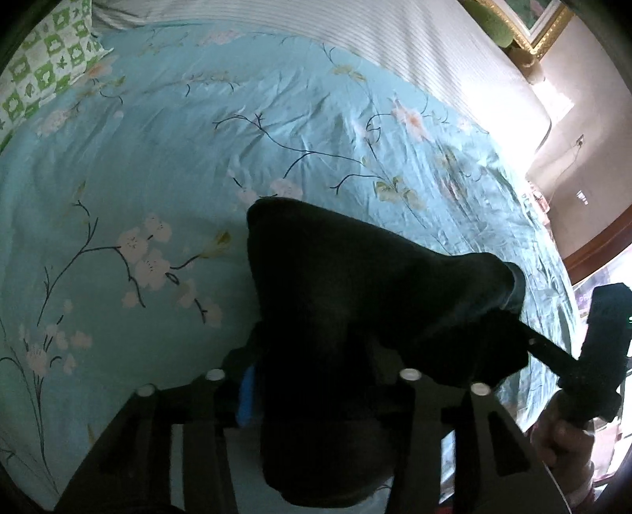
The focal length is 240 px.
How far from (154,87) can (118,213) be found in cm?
20.8

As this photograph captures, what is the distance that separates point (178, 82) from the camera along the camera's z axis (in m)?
0.23

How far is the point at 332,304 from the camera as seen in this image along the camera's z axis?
0.11 m

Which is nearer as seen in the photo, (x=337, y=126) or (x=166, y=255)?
(x=166, y=255)

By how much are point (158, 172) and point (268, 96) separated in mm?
188

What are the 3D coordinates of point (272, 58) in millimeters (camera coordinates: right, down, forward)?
(-72, -342, 310)

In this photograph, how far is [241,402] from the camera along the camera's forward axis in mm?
67

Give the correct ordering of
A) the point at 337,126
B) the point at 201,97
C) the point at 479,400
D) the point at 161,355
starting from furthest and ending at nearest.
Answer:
the point at 337,126, the point at 201,97, the point at 161,355, the point at 479,400

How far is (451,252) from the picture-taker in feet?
0.85

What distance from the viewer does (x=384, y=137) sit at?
0.33m

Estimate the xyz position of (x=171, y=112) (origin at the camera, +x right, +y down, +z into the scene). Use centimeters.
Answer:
(-15.8, -16.2, 20.0)

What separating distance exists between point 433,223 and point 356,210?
0.373 feet

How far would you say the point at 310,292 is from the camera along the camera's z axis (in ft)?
0.37

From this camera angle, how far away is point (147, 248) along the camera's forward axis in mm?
143

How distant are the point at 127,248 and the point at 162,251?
0.098ft

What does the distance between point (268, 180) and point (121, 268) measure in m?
0.14

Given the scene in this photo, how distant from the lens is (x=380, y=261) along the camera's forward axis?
0.13 metres

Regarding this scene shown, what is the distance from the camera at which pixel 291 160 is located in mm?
230

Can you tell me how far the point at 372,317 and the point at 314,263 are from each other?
0.04 m

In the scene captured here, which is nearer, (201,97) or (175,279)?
(175,279)

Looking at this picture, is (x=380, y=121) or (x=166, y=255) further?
(x=380, y=121)

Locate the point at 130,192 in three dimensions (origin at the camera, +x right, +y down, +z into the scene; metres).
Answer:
(-0.151, -0.055, 0.152)

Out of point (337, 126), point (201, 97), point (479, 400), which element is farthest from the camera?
point (337, 126)
